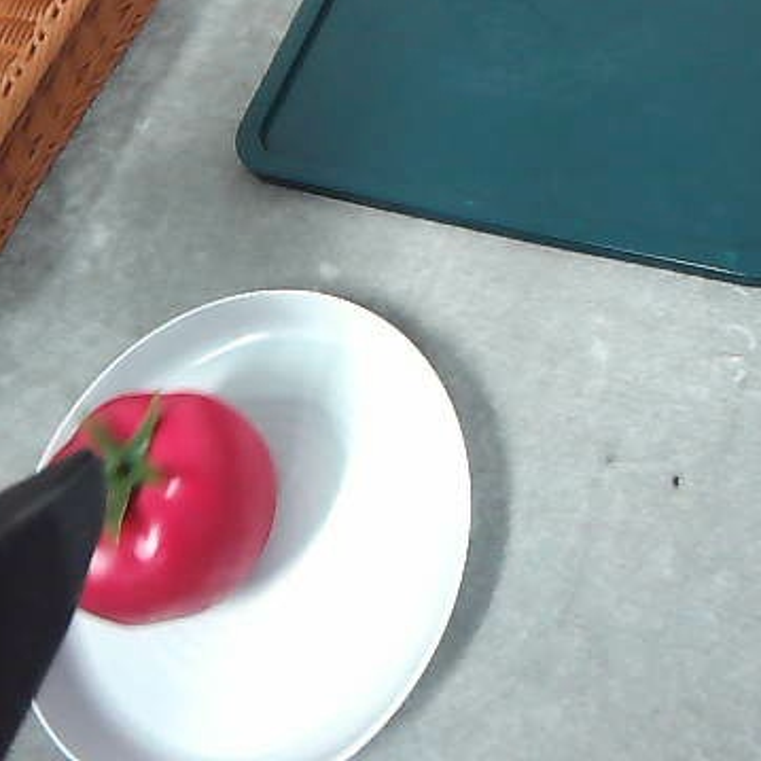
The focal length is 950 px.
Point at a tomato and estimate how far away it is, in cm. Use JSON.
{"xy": [191, 480], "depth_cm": 31.1}
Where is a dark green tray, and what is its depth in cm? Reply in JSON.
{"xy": [630, 92], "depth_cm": 39.9}
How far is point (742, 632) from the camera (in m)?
0.302
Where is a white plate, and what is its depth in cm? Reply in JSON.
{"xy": [291, 670], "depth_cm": 33.4}
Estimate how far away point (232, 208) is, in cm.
44.0
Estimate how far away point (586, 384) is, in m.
0.353
